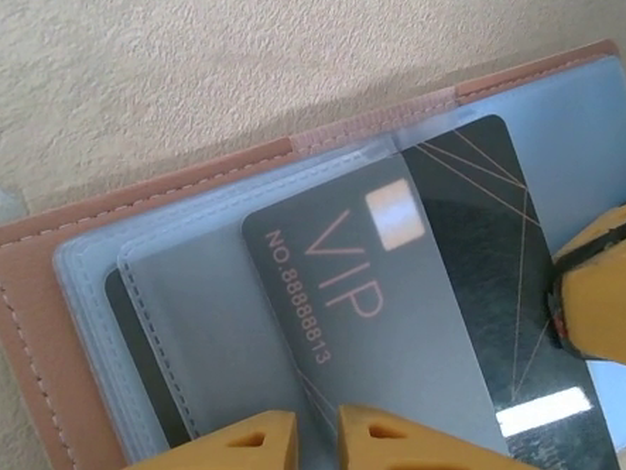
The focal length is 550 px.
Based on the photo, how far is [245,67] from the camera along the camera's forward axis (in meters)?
0.107

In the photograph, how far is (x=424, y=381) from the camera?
10.1 cm

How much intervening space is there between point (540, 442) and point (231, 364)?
64 mm

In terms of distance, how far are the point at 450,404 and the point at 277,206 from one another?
0.049 meters

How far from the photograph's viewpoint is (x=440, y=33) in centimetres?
12.8

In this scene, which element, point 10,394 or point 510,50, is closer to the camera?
point 10,394

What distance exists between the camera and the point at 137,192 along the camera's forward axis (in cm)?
9.8

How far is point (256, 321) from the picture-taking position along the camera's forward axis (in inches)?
3.68

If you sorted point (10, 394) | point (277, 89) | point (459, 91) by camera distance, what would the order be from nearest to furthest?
point (10, 394) < point (277, 89) < point (459, 91)

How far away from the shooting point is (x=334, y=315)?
9.6cm

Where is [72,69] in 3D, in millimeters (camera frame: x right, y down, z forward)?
(-41, -28, 93)

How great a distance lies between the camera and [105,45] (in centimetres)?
9.6

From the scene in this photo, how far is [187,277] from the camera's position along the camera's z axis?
90mm

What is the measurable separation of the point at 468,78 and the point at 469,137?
3.4cm

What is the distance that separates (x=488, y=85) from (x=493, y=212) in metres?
0.043

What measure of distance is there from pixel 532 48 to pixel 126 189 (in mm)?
107

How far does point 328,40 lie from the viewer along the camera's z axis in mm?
115

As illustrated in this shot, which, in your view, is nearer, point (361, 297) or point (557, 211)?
point (361, 297)

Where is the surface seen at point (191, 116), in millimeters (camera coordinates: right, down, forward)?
(-23, -22, 102)

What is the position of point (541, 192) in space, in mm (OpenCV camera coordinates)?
(52, -10, 125)

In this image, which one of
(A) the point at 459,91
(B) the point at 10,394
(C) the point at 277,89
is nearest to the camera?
(B) the point at 10,394

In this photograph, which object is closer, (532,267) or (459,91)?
(532,267)

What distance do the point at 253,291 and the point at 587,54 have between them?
0.383 ft
